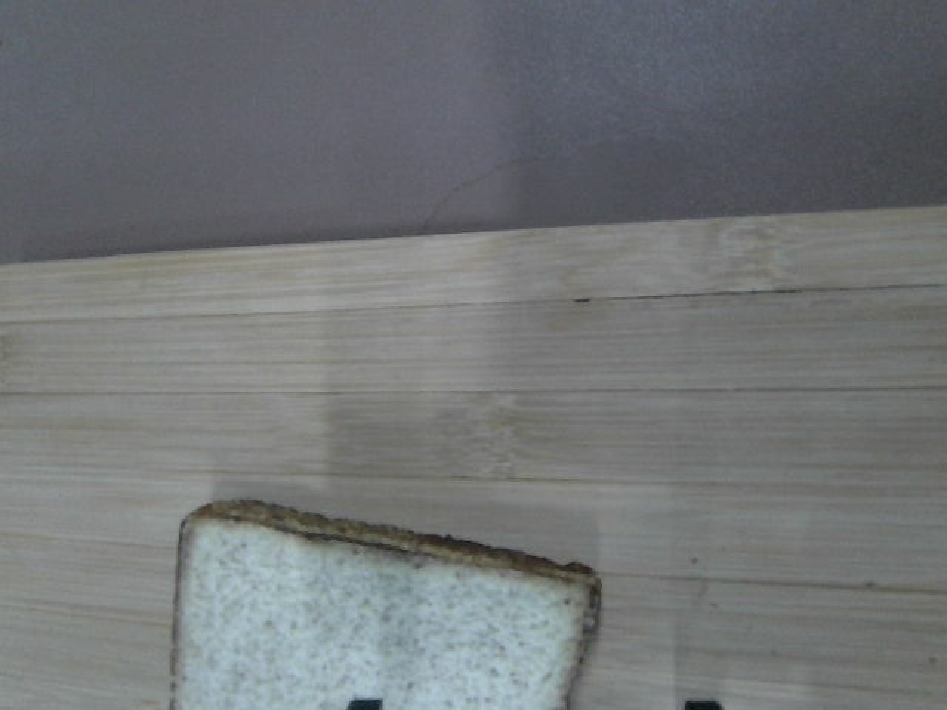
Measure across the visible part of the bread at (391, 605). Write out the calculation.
Physical size ≈ 10.8 cm
Edges: (175, 605), (597, 605)
Size in the image = 597 - 175 = 422 px
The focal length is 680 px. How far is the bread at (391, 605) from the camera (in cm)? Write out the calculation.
Depth = focal length · physical size / size in the image = 680 · 10.8 / 422 = 17.4 cm
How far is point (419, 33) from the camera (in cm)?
20.1
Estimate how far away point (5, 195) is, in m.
0.24
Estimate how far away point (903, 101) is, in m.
0.17
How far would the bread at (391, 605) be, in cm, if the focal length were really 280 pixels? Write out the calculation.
Depth = focal length · physical size / size in the image = 280 · 10.8 / 422 = 7.2 cm
